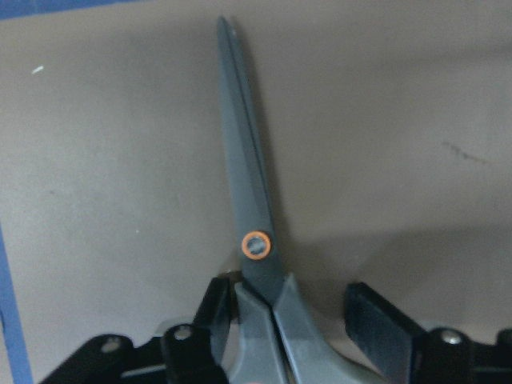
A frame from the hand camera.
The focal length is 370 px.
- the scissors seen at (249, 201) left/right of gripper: Left
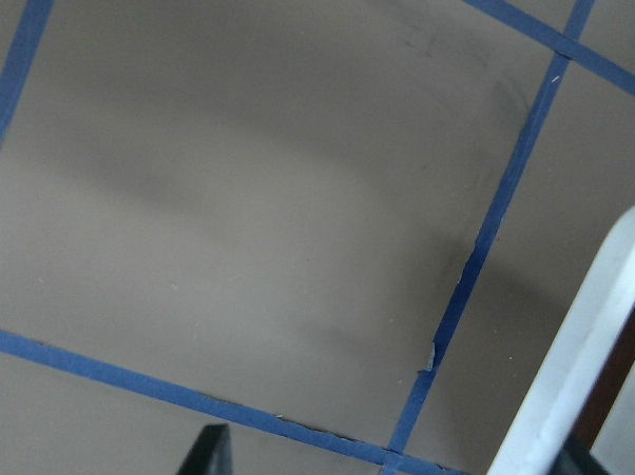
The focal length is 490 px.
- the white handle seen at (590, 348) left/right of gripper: Right
